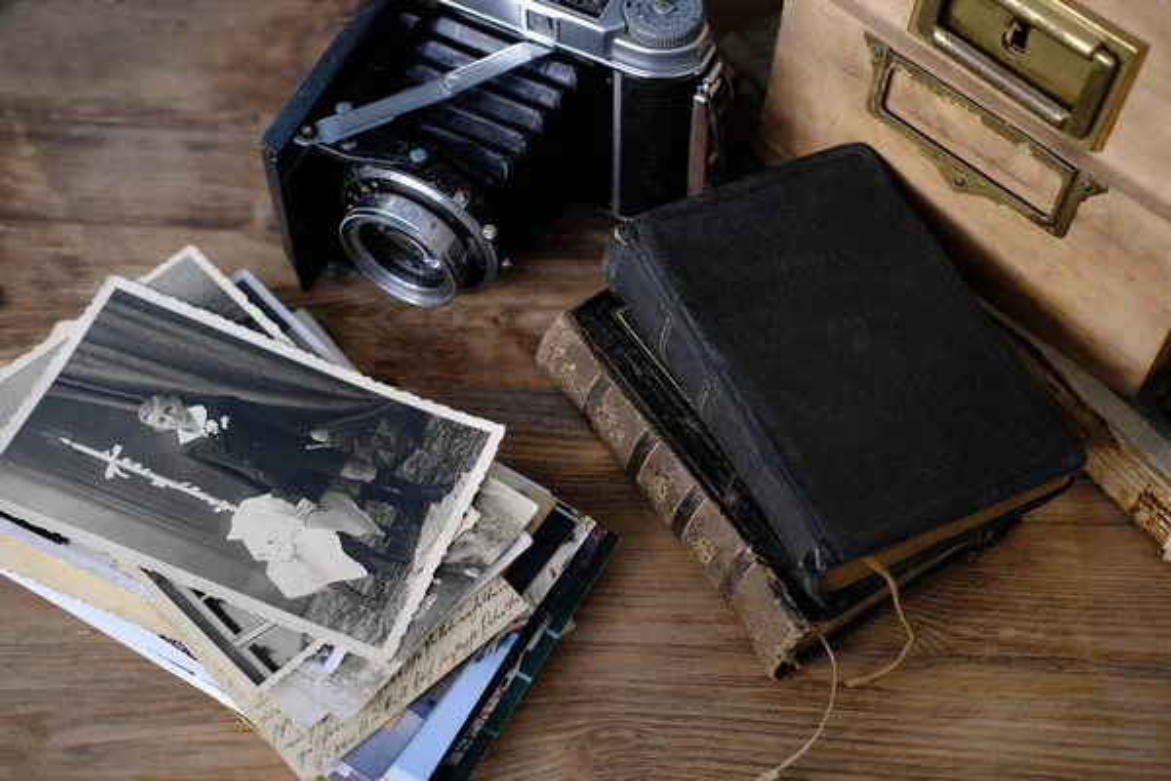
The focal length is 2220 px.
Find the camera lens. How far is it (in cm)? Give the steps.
Location: (404, 248)
Opposite edges: (350, 209), (461, 289)
Span in the image = √((461 - 350)² + (289 - 209)²) = 137 px
Real span ≈ 4.7 cm
Distance = focal length × real span / span in the image = 2220 × 4.7 / 137 = 76.2 cm
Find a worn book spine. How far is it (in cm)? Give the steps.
Location: (717, 403)
Opposite edges: (615, 231), (822, 606)
Span in the image = √((822 - 615)² + (606 - 231)²) = 428 px
Real span ≈ 13.3 cm
Distance = focal length × real span / span in the image = 2220 × 13.3 / 428 = 69.0 cm
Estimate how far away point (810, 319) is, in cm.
69.9
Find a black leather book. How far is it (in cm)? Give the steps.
Location: (840, 364)
Opposite edges: (684, 204), (988, 520)
Span in the image = √((988 - 684)² + (520 - 204)²) = 438 px
Real span ≈ 13.7 cm
Distance = focal length × real span / span in the image = 2220 × 13.7 / 438 = 69.4 cm
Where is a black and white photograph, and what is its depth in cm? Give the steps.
Location: (440, 602)
Opposite edges: (324, 707), (527, 498)
Span in the image = √((527 - 324)² + (707 - 498)²) = 291 px
Real span ≈ 9.2 cm
Distance = focal length × real span / span in the image = 2220 × 9.2 / 291 = 70.2 cm
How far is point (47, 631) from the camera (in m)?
0.710
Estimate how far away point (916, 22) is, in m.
0.691
